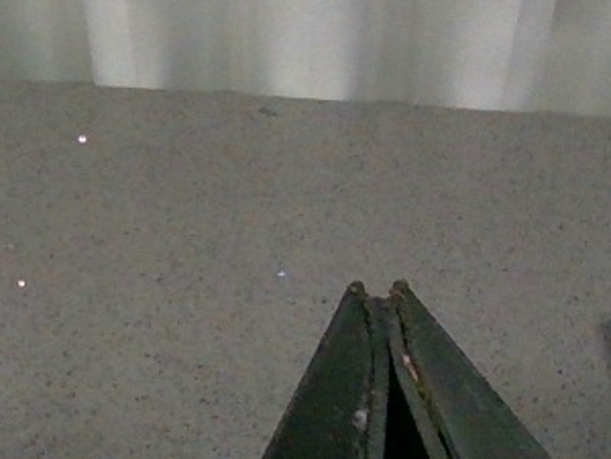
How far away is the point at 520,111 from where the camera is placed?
25.87 inches

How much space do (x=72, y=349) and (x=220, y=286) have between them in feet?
0.296

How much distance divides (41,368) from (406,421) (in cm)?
37.0

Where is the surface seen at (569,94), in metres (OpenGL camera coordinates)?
(0.217, 0.111, -0.664)

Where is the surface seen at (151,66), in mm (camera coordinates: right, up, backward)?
(-125, 132, -649)

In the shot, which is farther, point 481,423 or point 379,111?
point 379,111

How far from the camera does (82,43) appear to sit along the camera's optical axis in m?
0.661

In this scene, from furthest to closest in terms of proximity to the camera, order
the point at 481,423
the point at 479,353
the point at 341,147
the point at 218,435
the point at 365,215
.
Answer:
1. the point at 341,147
2. the point at 365,215
3. the point at 479,353
4. the point at 218,435
5. the point at 481,423

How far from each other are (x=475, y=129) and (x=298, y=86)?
0.144m

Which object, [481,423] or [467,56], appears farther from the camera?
[467,56]

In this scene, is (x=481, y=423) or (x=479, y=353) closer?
(x=481, y=423)

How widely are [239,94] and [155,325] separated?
10.67 inches

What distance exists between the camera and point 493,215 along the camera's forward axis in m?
0.541

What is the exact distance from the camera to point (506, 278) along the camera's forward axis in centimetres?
49.1

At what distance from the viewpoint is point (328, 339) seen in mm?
87

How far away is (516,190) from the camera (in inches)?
22.21

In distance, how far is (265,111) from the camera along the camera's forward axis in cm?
64.1

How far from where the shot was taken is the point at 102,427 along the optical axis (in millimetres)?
392

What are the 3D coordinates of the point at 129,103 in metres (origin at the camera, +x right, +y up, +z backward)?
(-0.140, 0.101, -0.640)

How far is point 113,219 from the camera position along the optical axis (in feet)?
1.701

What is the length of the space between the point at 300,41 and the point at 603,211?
0.254 meters

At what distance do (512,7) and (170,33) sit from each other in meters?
0.266

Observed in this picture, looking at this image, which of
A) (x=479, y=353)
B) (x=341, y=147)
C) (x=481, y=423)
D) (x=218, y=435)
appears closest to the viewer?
(x=481, y=423)
